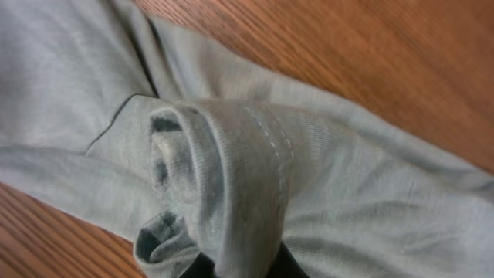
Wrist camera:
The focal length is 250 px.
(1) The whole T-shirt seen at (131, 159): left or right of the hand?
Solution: Left.
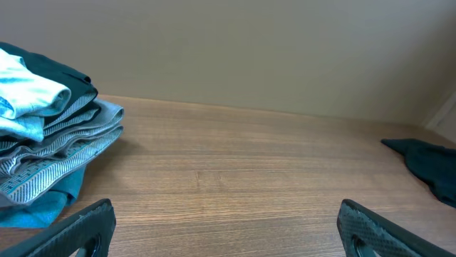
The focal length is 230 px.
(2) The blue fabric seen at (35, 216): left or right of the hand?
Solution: Left.
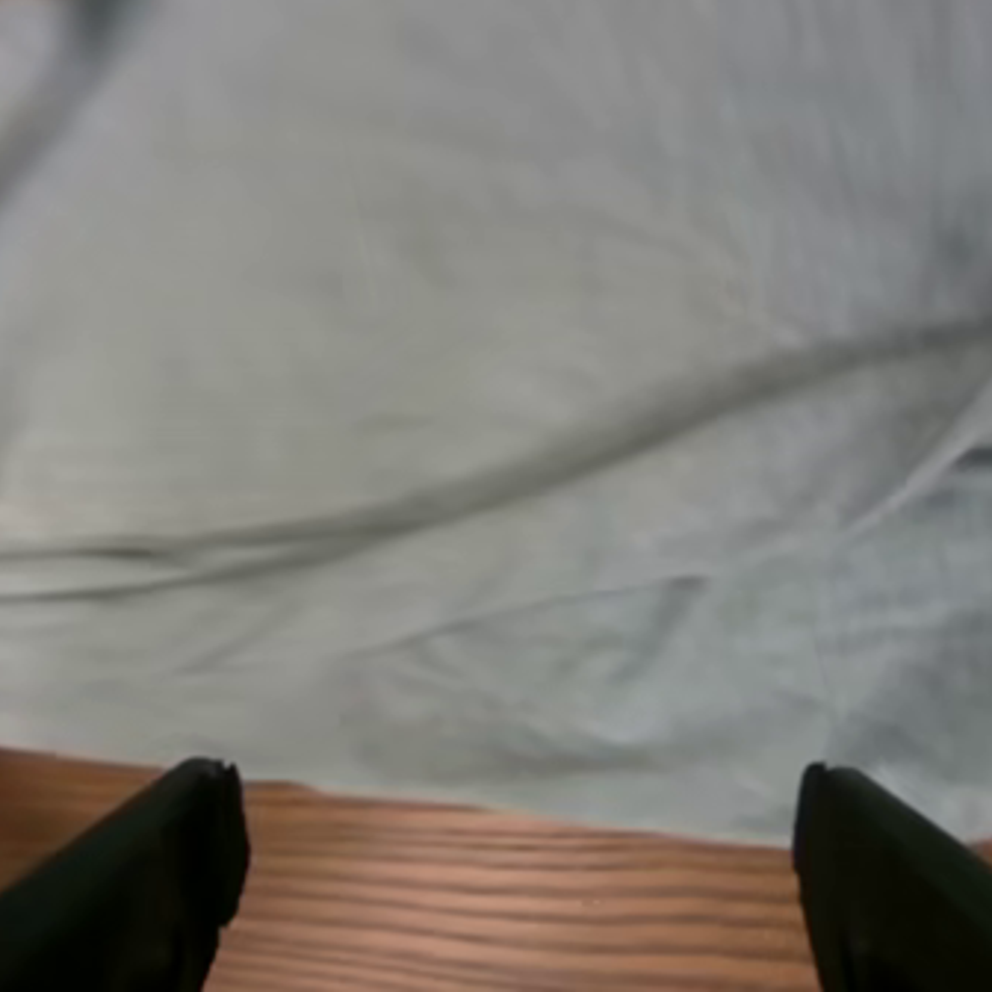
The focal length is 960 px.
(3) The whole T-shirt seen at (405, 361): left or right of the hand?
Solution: Left.
